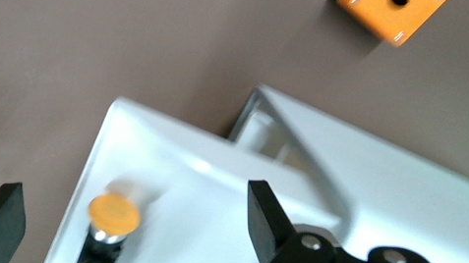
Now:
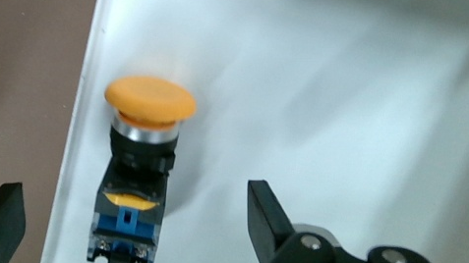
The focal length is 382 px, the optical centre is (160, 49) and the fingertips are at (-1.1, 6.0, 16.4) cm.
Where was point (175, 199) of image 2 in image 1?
out of view
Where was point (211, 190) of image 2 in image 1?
[145, 259]
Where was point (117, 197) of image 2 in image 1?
out of view
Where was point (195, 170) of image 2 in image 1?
[135, 251]
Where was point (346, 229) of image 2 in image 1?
out of view
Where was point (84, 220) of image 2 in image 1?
out of view
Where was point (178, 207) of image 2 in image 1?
out of view
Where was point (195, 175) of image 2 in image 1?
[135, 253]
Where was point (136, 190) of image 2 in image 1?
out of view
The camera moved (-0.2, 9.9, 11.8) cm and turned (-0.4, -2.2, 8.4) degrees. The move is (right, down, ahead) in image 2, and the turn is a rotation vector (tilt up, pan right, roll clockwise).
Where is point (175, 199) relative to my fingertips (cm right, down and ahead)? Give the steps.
In image 1: out of view, so can't triangulate
Estimated depth ≈ 20.1 cm
Right of the camera = (x - centre x) · depth / focal length = (175 - 160) · 20.1 / 382 = 0.8 cm
Down from the camera = (y - centre y) · depth / focal length = (199 - 49) · 20.1 / 382 = 7.9 cm
From the fingertips = (right, down, depth) - fingertips = (0.8, 7.9, 20.1) - (-1.1, 6.0, 16.4) = (1.9, 1.9, 3.7) cm
Between the fingers? no
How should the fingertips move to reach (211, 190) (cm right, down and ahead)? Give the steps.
In image 1: (145, 259)
Lens distortion: small
Corrected for the turn = (145, 259) rotated by (0.4, 2.2, -8.4) degrees = (190, 255)
Disparity in y = 255 - 190 = 65 px
Pixels from centre = 255 - 49 = 206 px
Depth = (focal length · move down - pixels from centre · move ahead) / disparity = (382 · 9.9 - 206 · 11.8) / 65 = (3781.8 - 2430.8) / 65 = 1351 / 65 = 20.8 cm
Right of the camera = (x - centre x) · depth / focal length = (211 - 160) · 20.8 / 382 = 2.8 cm
Down from the camera = (y - centre y) · depth / focal length = (190 - 49) · 20.8 / 382 = 7.7 cm
From the fingertips = (right, down, depth) - fingertips = (2.8, 7.7, 20.8) - (-1.1, 6.0, 16.4) = (3.9, 1.7, 4.4) cm
Between the fingers? no
